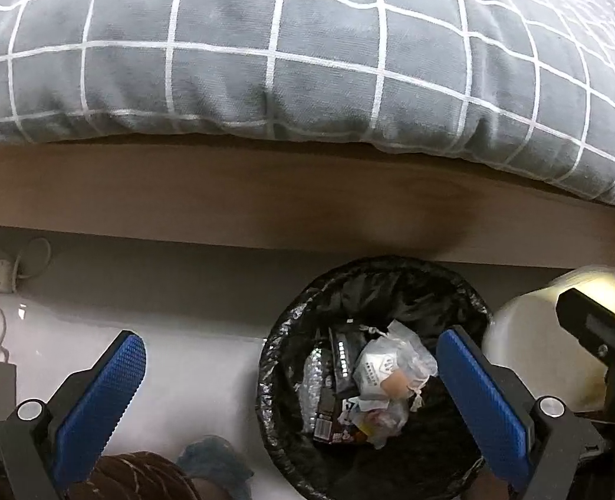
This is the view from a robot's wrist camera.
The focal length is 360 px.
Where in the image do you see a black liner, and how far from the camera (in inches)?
(435, 453), 14.8 inches
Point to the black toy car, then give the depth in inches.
The camera can't see the black toy car from here.
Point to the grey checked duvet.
(263, 25)
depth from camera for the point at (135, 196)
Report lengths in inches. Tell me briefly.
Around 10.6 inches.
